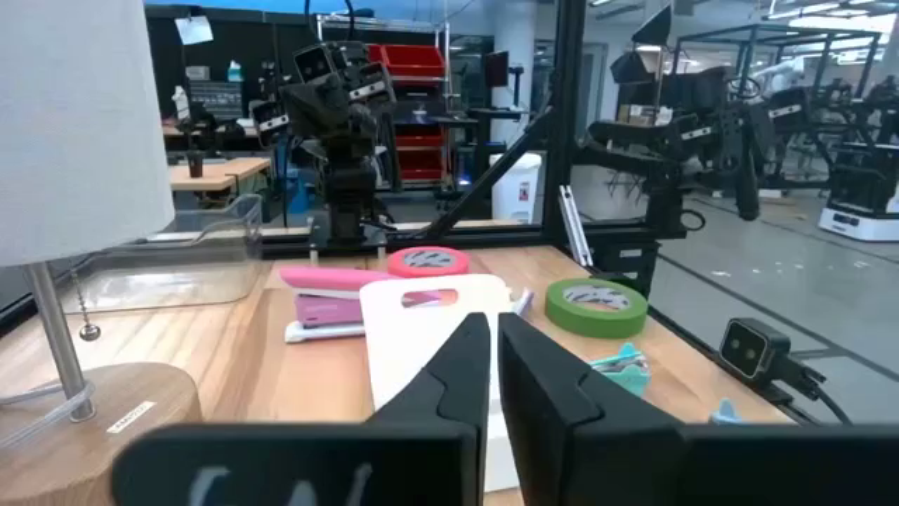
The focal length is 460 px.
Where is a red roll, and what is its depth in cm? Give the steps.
Pixel: (426, 260)
Edge pixels: (387, 264), (467, 259)
Size in the image = sqrt((467 - 387)**2 + (264 - 259)**2) = 80 px
Real size ~ 11.6 cm
Depth = focal length * real size / size in the image = 460 * 11.6 / 80 = 66.7 cm
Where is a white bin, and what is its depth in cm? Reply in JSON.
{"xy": [516, 187], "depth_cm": 359.5}
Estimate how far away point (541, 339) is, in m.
0.089
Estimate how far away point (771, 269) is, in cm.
320.0
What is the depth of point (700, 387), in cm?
43.2
